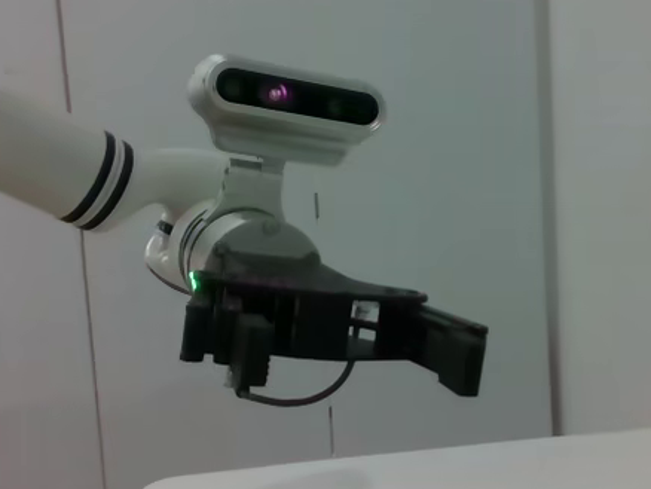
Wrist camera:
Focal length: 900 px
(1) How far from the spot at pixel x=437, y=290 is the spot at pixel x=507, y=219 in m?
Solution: 0.16 meters
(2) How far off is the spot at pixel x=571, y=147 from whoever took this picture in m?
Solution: 1.33 meters
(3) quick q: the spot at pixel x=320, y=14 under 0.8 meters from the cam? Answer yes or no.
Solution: no
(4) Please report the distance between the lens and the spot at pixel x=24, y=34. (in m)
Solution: 1.48 meters
